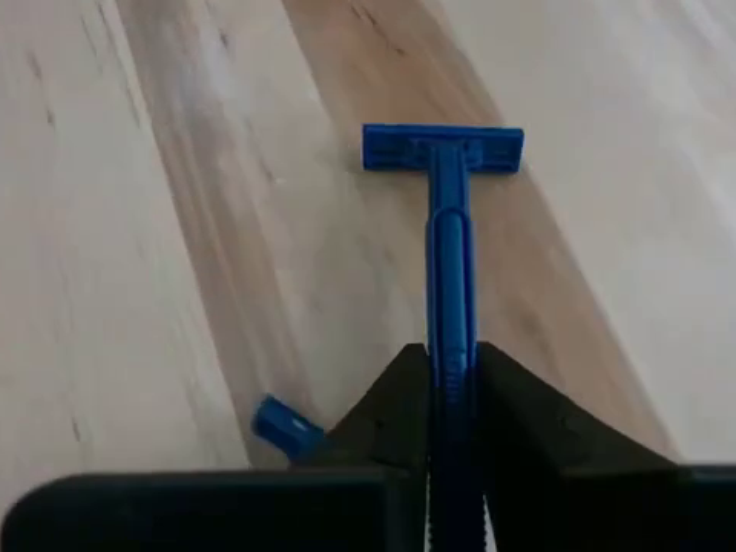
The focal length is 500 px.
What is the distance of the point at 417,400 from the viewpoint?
0.247ft

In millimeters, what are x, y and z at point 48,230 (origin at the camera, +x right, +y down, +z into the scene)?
(-77, -11, 126)

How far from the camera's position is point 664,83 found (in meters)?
0.135

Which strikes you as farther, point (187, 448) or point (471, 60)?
point (471, 60)

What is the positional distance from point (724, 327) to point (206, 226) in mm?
129

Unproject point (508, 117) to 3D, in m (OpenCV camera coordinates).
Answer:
(0.039, -0.043, 0.133)

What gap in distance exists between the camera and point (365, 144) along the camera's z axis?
0.124 m

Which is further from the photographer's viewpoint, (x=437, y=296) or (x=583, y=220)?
(x=583, y=220)

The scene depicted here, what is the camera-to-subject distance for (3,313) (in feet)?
0.393

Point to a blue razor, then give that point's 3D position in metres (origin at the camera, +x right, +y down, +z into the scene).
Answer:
(446,230), at (0.017, -0.010, 0.104)

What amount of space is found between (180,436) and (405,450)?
0.068 meters

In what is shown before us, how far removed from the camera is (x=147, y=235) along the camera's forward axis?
4.92 inches

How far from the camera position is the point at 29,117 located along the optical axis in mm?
137

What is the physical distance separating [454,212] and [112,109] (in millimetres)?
97

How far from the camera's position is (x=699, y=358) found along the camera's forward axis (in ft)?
0.363

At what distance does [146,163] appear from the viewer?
131mm

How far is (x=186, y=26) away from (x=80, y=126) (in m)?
0.041
